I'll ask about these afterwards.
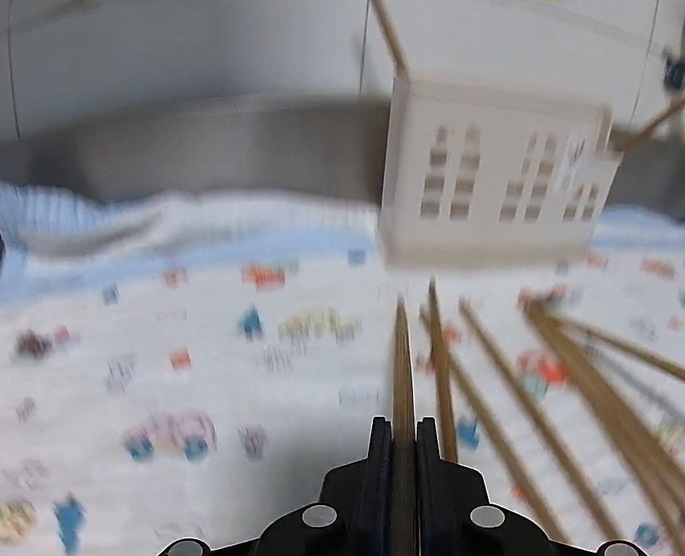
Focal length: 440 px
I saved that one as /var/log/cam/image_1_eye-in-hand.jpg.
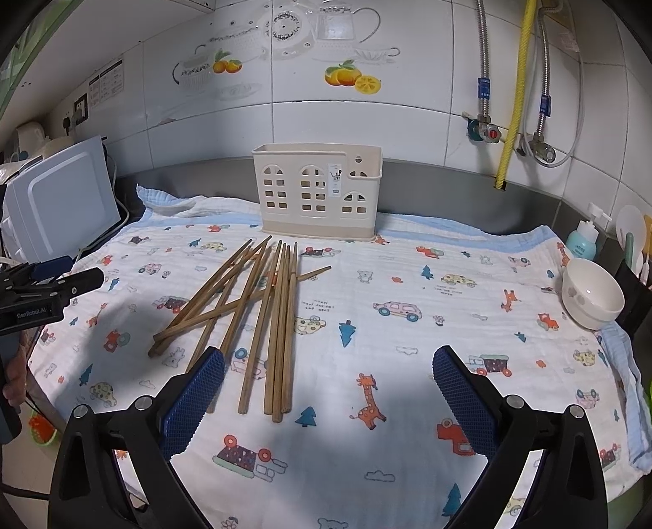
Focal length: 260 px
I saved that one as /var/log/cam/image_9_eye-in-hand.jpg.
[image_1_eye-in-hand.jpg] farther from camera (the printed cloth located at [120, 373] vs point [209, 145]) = point [209, 145]
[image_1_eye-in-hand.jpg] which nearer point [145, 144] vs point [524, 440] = point [524, 440]
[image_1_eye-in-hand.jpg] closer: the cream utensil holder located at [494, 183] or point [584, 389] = point [584, 389]
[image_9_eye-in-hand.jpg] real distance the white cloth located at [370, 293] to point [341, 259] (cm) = 7.8
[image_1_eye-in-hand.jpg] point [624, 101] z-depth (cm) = 40.2
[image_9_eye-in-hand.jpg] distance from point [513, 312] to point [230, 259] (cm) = 40.0
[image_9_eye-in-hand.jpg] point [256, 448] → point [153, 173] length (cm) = 62.1
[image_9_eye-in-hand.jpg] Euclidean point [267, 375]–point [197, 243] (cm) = 29.5
